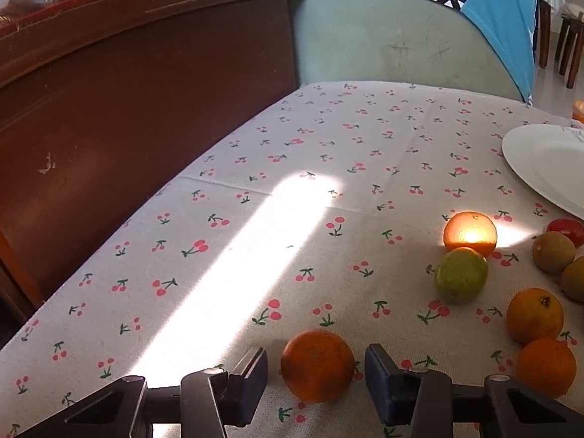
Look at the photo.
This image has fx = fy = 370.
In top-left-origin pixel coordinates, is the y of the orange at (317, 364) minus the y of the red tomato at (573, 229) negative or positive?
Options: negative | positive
positive
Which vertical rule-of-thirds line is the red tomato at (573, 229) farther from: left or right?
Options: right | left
left
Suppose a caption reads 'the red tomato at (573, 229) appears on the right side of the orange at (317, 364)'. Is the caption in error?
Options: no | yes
no
